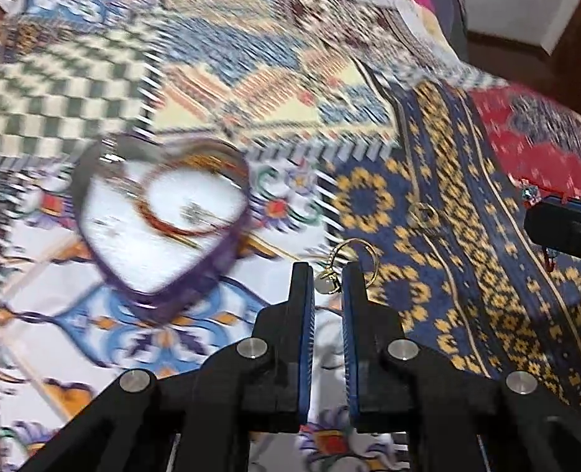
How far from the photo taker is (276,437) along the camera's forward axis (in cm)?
15.3

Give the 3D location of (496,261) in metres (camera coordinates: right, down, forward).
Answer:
(0.138, 0.021, 0.232)

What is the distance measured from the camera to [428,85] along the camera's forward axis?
0.281 meters

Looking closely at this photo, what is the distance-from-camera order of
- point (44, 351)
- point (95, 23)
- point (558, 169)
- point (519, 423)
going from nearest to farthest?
1. point (519, 423)
2. point (44, 351)
3. point (558, 169)
4. point (95, 23)

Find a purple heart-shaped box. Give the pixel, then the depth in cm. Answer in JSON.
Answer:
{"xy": [164, 223], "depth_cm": 18.2}

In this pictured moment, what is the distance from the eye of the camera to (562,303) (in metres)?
0.192

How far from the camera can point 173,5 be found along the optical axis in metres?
0.438

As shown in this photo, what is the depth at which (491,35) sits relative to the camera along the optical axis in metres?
1.603

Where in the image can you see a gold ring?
(354,254)

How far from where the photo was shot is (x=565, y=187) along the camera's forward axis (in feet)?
0.750

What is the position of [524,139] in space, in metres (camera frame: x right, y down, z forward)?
(0.198, -0.077, 0.272)

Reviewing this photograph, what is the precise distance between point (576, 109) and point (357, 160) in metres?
1.940

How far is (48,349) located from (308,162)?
0.608ft

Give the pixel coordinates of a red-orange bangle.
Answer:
(189, 201)

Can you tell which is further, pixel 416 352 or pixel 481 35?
pixel 481 35

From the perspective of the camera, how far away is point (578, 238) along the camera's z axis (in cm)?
12.3

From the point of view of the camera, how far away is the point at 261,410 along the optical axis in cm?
7.0

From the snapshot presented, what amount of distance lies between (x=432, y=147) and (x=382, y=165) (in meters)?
0.047

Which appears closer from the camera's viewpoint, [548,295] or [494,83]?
[548,295]

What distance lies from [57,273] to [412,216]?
0.720 ft
